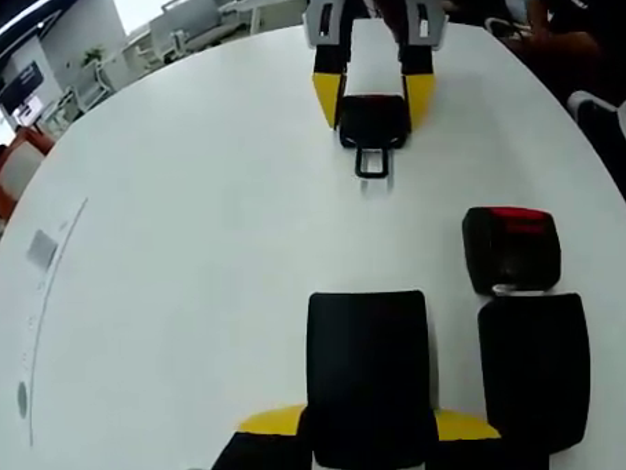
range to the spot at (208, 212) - 8.0 in.
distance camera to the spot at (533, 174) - 6.7 in.
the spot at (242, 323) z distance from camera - 5.9 in.
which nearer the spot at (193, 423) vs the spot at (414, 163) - The spot at (193, 423).
